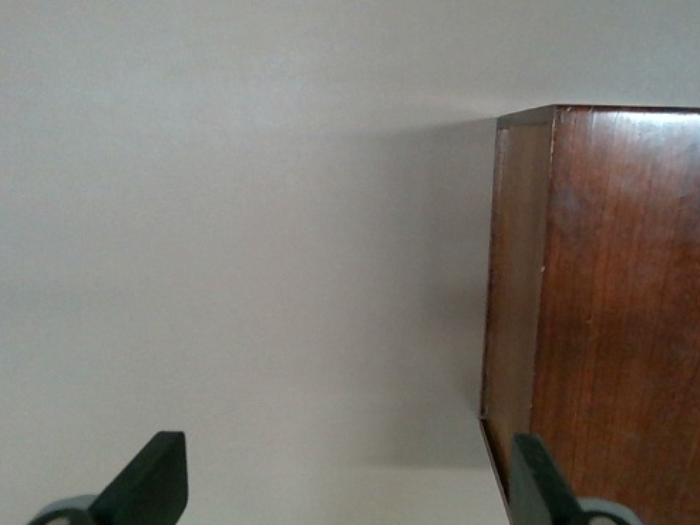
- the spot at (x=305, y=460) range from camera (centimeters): 67
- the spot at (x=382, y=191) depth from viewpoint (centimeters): 59
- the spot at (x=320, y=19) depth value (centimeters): 56
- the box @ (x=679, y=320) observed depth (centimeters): 39
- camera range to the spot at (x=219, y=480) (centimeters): 68
